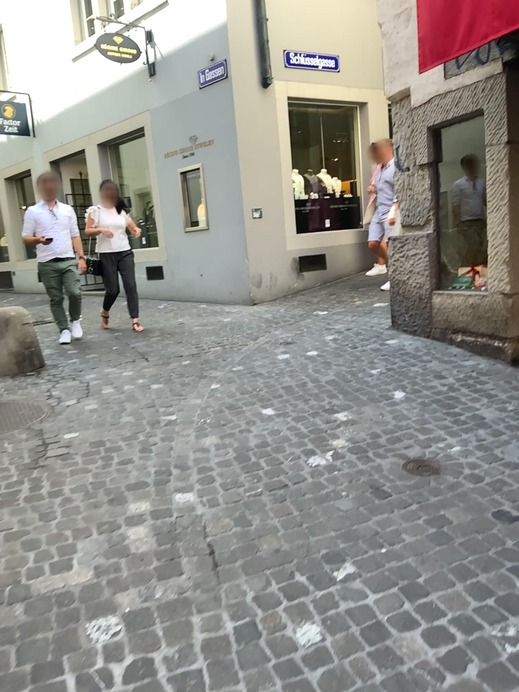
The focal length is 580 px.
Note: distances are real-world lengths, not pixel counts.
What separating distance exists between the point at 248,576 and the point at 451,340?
315 centimetres

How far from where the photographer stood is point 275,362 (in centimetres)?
464

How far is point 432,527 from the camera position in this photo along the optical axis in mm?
2260

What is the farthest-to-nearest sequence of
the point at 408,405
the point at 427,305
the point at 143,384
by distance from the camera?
the point at 427,305, the point at 143,384, the point at 408,405

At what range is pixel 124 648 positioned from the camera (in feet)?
5.72

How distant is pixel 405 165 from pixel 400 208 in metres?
0.34

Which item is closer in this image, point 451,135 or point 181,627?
point 181,627

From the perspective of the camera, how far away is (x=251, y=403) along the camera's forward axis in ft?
12.5

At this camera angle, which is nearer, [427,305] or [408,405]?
[408,405]

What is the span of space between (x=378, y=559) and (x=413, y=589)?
195 mm

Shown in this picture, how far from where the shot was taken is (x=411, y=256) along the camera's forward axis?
15.7ft

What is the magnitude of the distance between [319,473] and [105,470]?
3.54 ft

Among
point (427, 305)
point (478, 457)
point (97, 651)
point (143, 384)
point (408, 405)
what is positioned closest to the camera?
point (97, 651)

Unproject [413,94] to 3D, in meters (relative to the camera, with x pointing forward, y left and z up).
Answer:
(4.48, -1.19, 1.94)

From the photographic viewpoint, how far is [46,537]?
234 centimetres

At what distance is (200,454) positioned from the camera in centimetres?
308

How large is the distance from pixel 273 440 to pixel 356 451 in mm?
476

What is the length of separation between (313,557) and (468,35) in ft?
8.92

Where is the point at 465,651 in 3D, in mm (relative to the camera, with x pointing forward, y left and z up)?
(1638, -580, -872)

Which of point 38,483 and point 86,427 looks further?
point 86,427

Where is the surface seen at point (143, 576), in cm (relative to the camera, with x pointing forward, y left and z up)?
(209, 42, -84)

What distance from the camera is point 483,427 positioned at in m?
3.15

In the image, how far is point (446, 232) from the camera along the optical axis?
15.8ft
